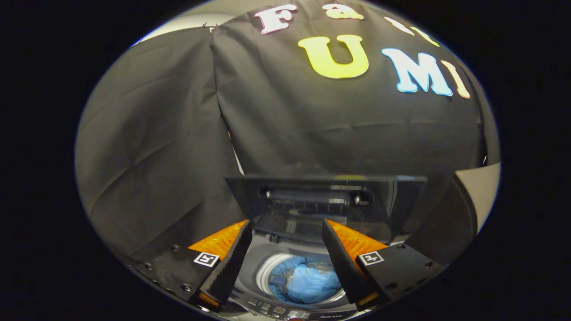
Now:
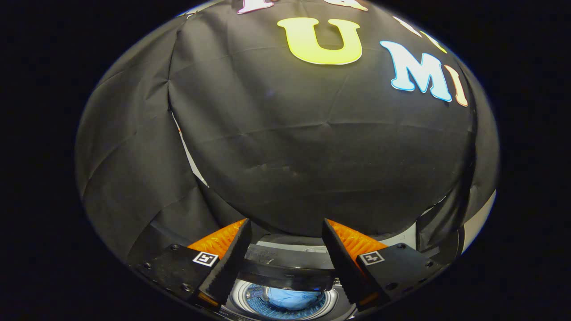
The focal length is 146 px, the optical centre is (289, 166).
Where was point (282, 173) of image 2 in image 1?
[314, 170]
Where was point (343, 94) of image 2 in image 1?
[359, 102]
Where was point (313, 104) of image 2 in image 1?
[336, 111]
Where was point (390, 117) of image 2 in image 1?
[400, 117]
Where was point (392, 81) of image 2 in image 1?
[398, 85]
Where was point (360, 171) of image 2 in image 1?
[381, 167]
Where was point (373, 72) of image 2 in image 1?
[380, 80]
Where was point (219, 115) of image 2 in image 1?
[263, 121]
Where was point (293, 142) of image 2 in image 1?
[323, 143]
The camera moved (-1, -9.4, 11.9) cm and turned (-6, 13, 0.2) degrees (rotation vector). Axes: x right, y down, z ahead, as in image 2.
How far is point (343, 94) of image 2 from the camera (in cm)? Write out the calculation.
Match in image 1: (359, 102)
Lens distortion: too large to triangulate
Depth by eye ≈ 44.5 cm
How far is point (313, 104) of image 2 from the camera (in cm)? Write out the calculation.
Match in image 1: (336, 111)
Lens distortion: too large to triangulate
Depth by eye ≈ 47.7 cm
